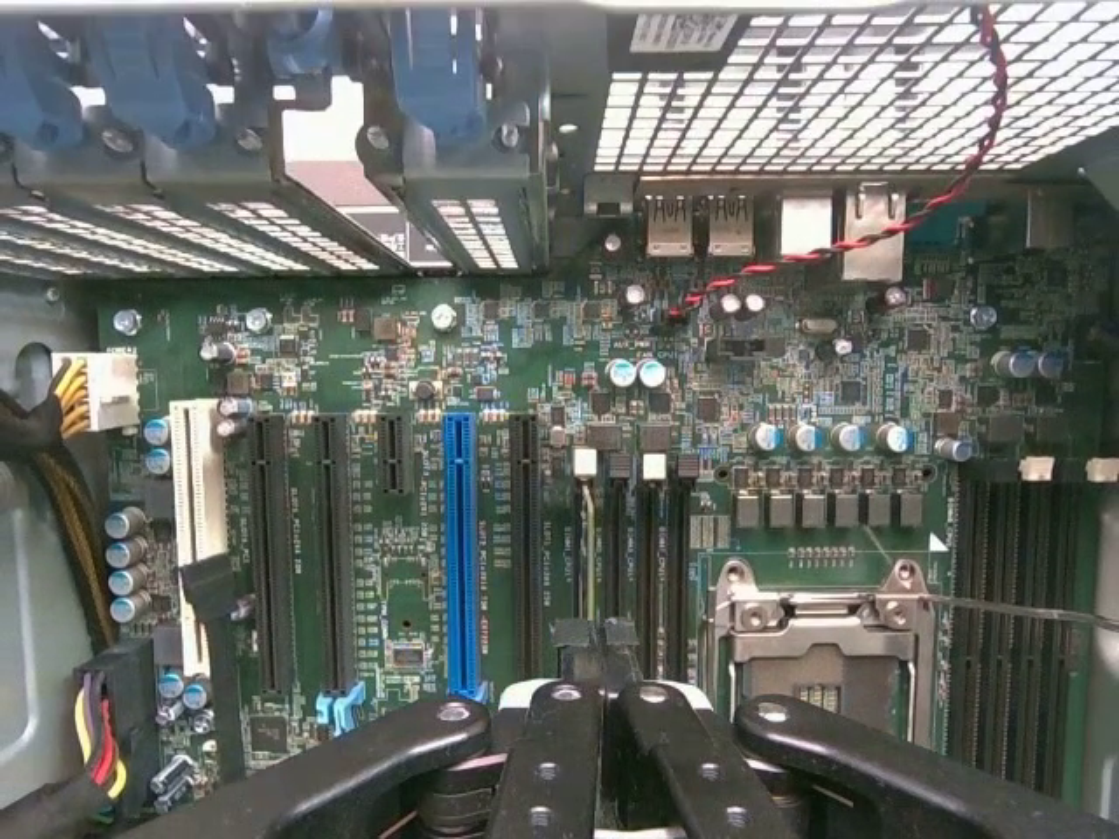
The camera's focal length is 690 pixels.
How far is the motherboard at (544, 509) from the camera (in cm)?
22.3
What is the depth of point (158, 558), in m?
0.22
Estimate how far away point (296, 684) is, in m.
0.23
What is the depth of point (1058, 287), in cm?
21.8
